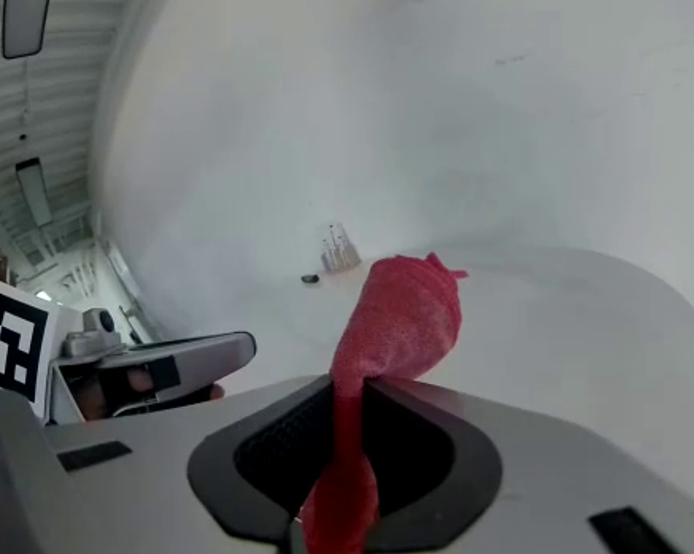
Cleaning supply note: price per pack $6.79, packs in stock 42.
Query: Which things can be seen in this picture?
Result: A red cloth, black gripper fingers, a second gripper-like device, a black-and-white marker, a white surface with brownish marks, and ceiling lights are in view.
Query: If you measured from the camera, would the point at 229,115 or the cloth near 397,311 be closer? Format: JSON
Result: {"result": "cloth near 397,311"}
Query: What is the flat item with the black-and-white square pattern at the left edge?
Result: It is a printed fiducial marker, similar to an AprilTag or ArUco tag.
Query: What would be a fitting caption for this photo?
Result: A gripper holds a bunched-up red cloth in front of a smudged white surface.
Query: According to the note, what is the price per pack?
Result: $6.79
